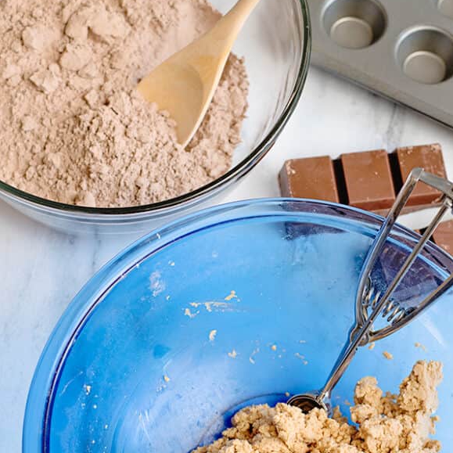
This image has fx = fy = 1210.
Checking: how far is the milk chocolate piece @ (364, 178) from my camera right now?
A. 142 cm B. 67 cm
-> B
How much distance separates the camera from the blue glass bowl @ (267, 353)?
A. 119 cm B. 20 cm C. 36 cm D. 66 cm
-> D
What is the distance between the camera and the metal cookie scoop @ (385, 299)?
A. 56 cm B. 208 cm C. 108 cm
-> A
Depth estimate for pixel (425, 335), please.
A. 134 cm B. 31 cm C. 65 cm
-> C
What's the distance to pixel (70, 244) from the camera position?
A. 41 cm B. 109 cm C. 67 cm
-> C
How far is pixel (142, 297) from where the picture was taken?
A. 18 cm B. 63 cm C. 9 cm D. 33 cm
-> B
